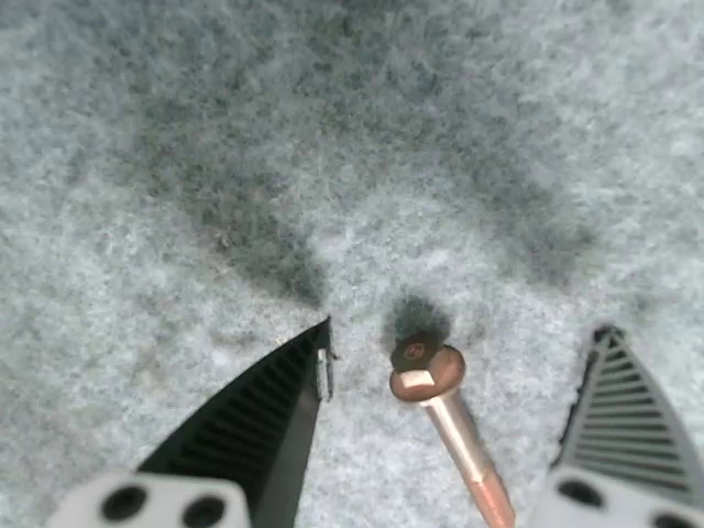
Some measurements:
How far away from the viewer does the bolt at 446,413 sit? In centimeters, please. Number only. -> 13.7
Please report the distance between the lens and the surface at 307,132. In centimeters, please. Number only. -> 11.6
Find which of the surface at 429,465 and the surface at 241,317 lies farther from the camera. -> surface at 429,465
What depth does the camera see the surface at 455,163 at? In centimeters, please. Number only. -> 11.8
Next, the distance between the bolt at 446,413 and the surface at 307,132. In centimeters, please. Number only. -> 8.3
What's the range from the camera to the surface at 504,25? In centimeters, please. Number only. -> 10.9
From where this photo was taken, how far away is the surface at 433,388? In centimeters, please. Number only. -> 12.3
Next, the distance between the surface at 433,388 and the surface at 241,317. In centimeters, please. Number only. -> 5.4
